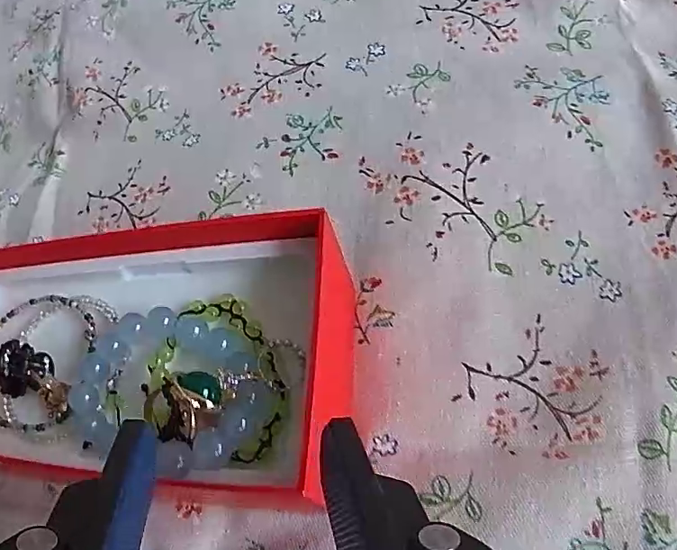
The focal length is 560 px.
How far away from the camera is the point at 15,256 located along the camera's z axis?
8.54 inches

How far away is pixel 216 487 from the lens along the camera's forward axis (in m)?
0.14

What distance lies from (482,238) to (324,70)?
0.13 meters

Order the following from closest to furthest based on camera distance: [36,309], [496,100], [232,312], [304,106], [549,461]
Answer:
[549,461], [232,312], [36,309], [496,100], [304,106]

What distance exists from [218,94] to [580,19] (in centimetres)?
20.9

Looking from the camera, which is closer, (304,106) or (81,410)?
(81,410)

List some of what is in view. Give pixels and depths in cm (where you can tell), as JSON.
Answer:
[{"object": "pale blue bead bracelet", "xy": [123, 359]}, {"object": "green stone", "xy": [204, 383], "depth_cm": 17.1}, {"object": "black clip-like ornament", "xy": [15, 364], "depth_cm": 19.4}, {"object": "thin multicoloured bead strand", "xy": [29, 319]}, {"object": "white floral-print sheet", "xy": [618, 193], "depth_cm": 21.4}, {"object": "green bead bracelet", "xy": [227, 314]}]

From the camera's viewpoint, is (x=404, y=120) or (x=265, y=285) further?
(x=404, y=120)

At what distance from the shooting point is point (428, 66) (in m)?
0.27

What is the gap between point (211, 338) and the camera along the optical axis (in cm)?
18.5

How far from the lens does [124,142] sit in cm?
30.6

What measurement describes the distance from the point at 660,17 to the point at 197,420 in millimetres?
304

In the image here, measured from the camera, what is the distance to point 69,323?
0.690ft

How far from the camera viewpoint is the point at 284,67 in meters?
0.29

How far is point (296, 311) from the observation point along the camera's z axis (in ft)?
0.61

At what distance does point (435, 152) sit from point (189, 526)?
0.19m

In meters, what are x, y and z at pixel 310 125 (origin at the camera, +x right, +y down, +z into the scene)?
(-0.013, -0.075, 0.270)

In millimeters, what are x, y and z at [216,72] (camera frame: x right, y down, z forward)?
(-68, -120, 305)
